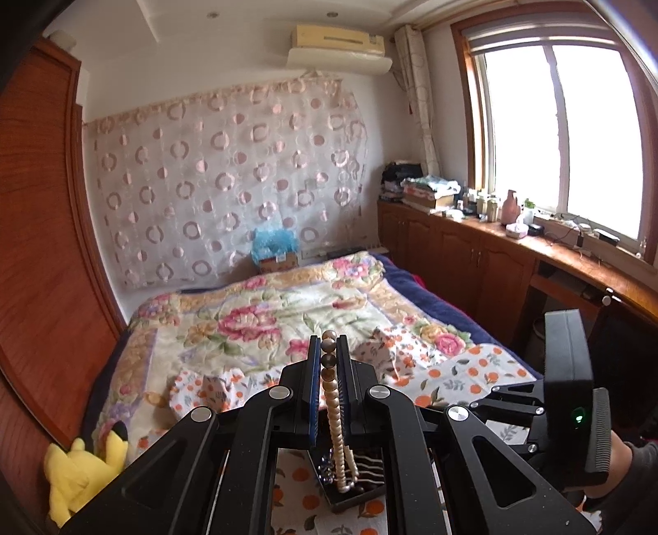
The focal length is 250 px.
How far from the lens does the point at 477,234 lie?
1287 mm

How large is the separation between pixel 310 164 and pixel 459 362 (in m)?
1.86

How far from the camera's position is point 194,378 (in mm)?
670

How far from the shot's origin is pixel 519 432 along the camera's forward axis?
245mm

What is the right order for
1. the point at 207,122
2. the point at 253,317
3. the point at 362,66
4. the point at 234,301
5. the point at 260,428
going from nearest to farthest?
the point at 260,428, the point at 253,317, the point at 234,301, the point at 207,122, the point at 362,66

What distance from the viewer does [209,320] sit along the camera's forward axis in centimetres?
108.2

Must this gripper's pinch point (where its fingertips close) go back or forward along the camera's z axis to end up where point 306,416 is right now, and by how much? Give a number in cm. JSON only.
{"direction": "back", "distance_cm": 5.9}

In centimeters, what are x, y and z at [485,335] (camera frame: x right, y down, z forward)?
(61.6, 21.6, 84.2)

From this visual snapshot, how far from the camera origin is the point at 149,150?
4.428ft

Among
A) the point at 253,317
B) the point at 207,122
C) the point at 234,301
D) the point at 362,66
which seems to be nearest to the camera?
the point at 253,317

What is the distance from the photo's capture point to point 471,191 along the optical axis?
1582mm

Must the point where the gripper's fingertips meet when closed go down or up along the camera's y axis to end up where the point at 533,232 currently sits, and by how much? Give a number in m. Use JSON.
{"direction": "up", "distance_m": 0.315}

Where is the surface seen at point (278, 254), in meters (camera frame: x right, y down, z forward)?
(-0.387, -0.195, 1.911)

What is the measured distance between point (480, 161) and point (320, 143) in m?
1.29

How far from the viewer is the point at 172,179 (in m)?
1.52

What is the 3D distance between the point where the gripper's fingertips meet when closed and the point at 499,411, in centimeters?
16.2

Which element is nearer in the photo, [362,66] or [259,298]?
[259,298]

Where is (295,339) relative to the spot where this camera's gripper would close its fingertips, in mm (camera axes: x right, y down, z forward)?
(-125, 187, 798)

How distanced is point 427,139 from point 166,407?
7.653 feet

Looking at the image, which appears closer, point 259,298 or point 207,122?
point 259,298

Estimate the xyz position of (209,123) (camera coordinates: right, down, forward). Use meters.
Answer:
(-0.884, -1.155, 1.458)

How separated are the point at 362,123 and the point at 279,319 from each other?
5.847ft

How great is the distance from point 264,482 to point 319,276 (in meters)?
1.33

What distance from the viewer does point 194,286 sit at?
189.5 cm

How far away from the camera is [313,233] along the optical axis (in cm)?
210.5

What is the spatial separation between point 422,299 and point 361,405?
1.12 meters

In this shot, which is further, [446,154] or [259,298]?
[446,154]
